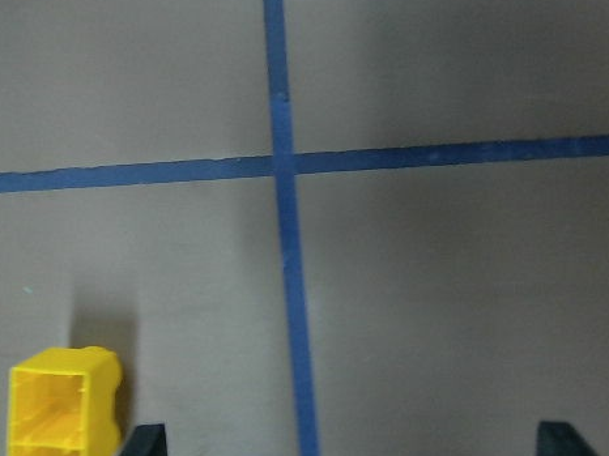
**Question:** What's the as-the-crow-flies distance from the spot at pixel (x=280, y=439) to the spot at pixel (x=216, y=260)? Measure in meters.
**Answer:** 0.09 m

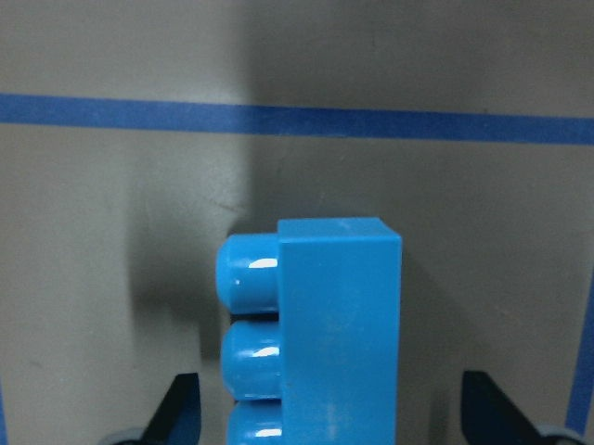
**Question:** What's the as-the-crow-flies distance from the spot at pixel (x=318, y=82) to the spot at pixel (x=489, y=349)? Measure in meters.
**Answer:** 0.13 m

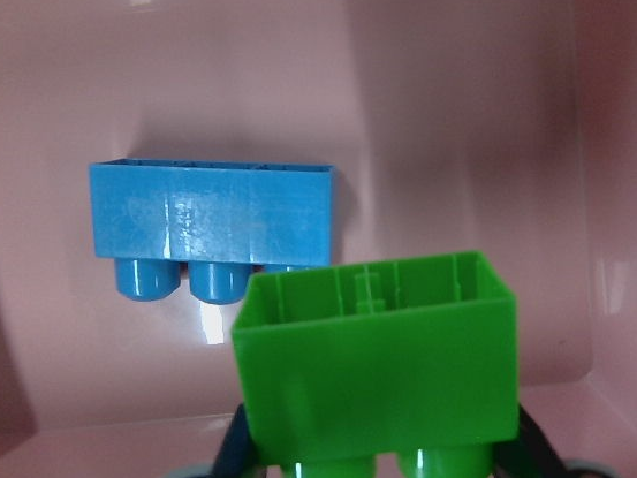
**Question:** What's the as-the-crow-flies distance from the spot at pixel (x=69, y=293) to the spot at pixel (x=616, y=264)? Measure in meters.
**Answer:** 0.24 m

